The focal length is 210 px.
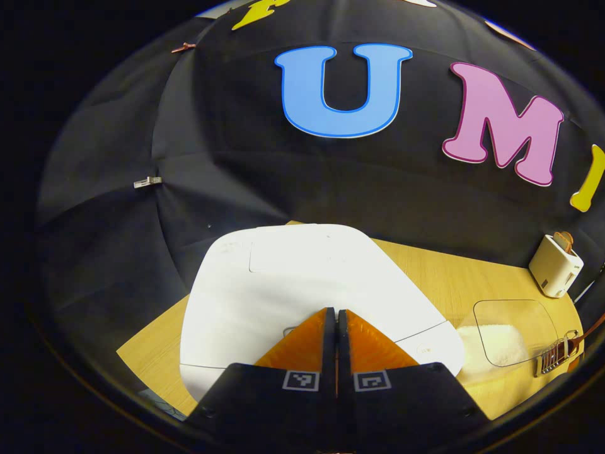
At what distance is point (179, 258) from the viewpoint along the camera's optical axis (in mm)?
642

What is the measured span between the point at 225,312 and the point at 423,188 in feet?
1.614

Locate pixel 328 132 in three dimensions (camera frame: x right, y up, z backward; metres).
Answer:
(0.052, 0.249, -0.420)

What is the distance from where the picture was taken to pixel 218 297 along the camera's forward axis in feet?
0.616

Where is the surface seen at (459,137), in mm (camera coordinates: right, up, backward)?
(326, 231, -296)

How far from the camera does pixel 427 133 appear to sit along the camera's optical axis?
33.3 cm

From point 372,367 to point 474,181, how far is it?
0.507 m

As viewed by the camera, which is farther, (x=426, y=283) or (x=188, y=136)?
(x=188, y=136)

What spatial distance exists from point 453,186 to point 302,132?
404mm

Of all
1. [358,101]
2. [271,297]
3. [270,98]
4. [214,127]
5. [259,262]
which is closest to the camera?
[271,297]

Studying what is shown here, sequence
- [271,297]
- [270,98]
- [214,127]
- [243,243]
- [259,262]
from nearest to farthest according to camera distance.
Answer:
[271,297] → [259,262] → [243,243] → [270,98] → [214,127]

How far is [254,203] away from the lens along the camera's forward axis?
0.676 m

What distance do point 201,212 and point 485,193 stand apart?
882 mm

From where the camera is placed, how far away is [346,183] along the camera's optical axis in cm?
50.5

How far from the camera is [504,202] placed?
323 mm

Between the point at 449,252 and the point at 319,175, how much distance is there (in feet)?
1.575

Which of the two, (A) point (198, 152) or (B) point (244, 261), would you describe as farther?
(A) point (198, 152)

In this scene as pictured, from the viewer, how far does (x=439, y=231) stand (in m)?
0.477

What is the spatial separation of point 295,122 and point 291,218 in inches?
13.92

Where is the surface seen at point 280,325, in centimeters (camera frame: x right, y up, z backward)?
(-2.3, -9.8, -15.9)

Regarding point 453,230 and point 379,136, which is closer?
point 379,136

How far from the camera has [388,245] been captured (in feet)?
1.941

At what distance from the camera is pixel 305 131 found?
0.441 m
